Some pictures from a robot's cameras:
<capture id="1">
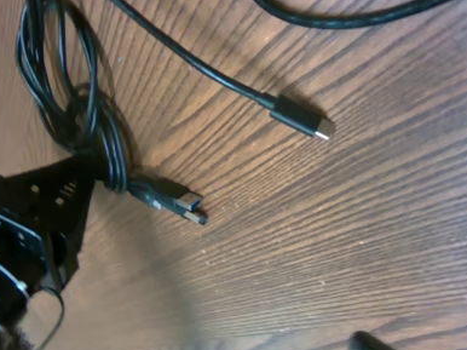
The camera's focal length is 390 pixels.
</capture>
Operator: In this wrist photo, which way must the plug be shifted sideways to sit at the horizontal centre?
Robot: right
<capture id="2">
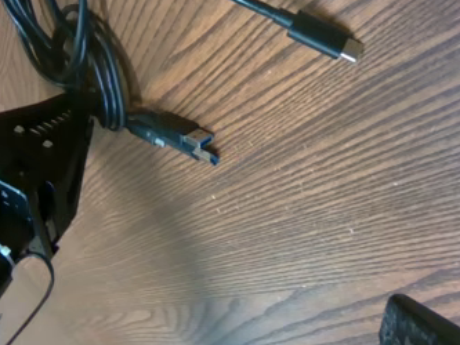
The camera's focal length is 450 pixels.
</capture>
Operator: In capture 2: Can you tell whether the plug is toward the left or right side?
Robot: left
